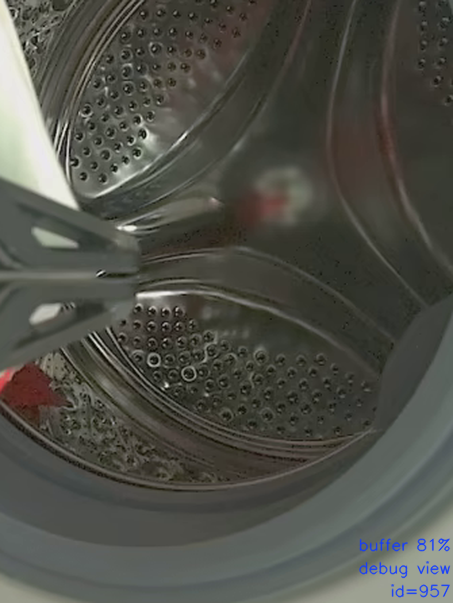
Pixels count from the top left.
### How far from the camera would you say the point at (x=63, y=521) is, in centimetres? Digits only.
26.6

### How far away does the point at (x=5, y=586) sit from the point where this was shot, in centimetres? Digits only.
27.2

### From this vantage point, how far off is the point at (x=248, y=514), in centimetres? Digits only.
24.1

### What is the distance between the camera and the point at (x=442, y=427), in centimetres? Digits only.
19.9

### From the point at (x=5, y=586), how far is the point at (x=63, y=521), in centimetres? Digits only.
3.9

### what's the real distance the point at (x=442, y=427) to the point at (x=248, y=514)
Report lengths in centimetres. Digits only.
8.2

